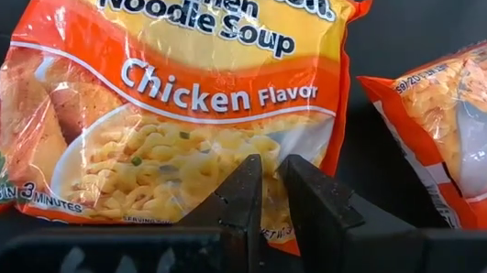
> In this wrist-cam shot, is the packet at (458, 108) on the left or the right side of the fingers?
The packet at (458, 108)? right.
> if the hand moves 1.2 in straight ahead, does it still fall short of the packet at (458, 108)
no
> I want to point straight at the packet at (458, 108). In my camera view, up or down?
Up.
